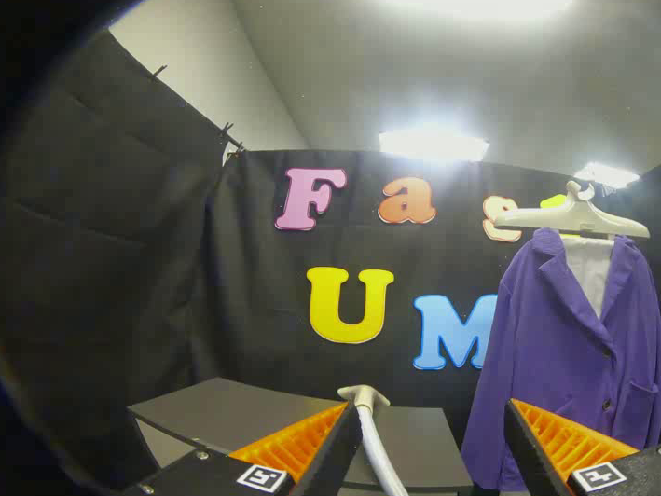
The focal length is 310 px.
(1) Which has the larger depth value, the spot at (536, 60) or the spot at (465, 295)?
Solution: spot at (536, 60)
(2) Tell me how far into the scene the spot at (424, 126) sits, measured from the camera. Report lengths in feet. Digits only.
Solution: 8.7
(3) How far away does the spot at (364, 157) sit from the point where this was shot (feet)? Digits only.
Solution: 4.5
